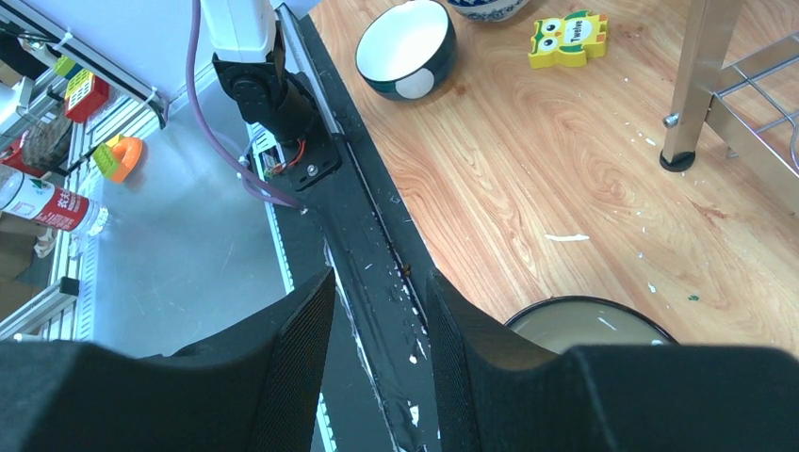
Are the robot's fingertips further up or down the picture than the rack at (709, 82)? down
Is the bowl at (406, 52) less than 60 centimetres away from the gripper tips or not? yes
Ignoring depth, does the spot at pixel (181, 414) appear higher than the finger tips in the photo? no
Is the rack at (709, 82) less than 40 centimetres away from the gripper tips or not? yes
